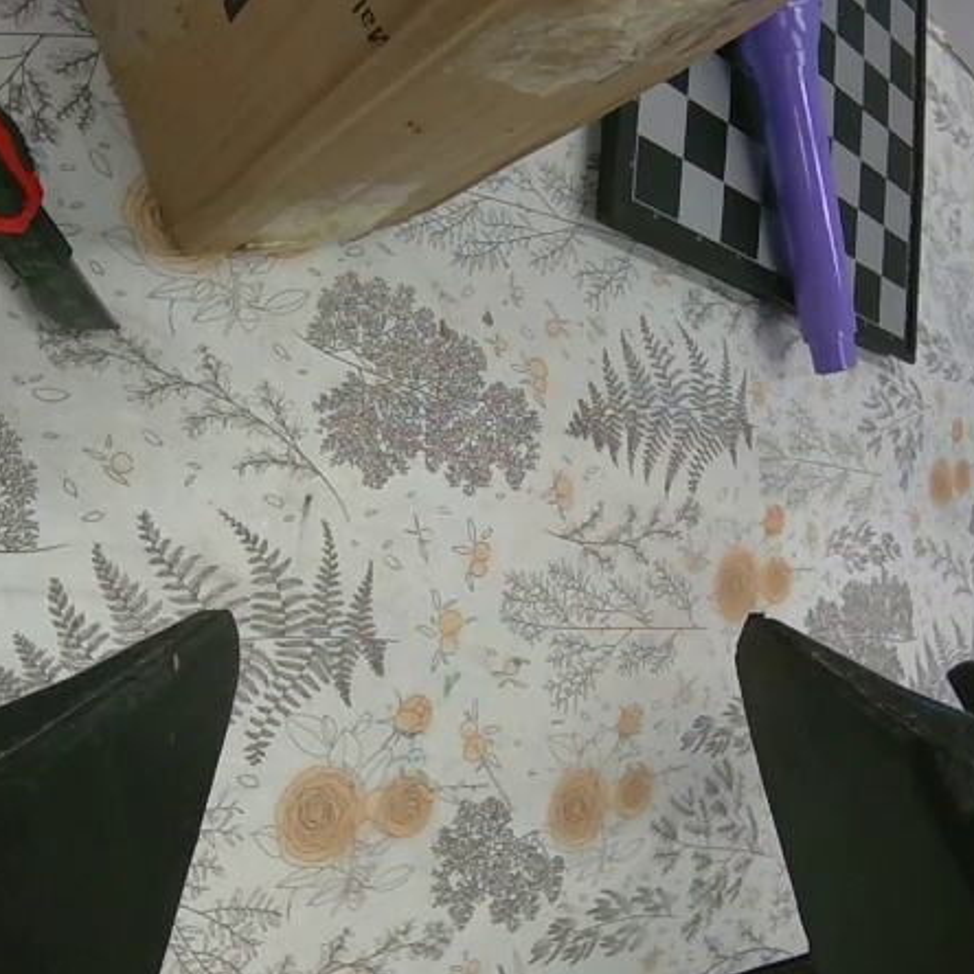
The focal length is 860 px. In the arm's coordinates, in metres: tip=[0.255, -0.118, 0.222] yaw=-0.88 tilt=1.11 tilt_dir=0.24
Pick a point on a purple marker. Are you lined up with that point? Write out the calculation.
Purple marker: at (779, 51)
Going straight down, the gripper lands at: (121, 606)
Gap right in the image ~ 0.310 m
Gap up in the image ~ 0.298 m
Image right, in the arm's axes = (cos(yaw), sin(yaw)) = (cos(-0.88), sin(-0.88)) = (0.637, -0.771)
Image up, in the arm's axes = (-sin(yaw), cos(yaw)) = (0.771, 0.637)
Move = gap right * image right + gap up * image up = 0.310 * (0.637, -0.771) + 0.298 * (0.771, 0.637) = (0.427, -0.049) m
Goal = tip + move = (0.255, -0.118) + (0.427, -0.049) = (0.682, -0.167) m
Length of the move = sqrt(0.427**2 + (-0.049)**2) = 0.430 m
Lined up (within 0.02 m)? 0.430 >= 0.02, so no
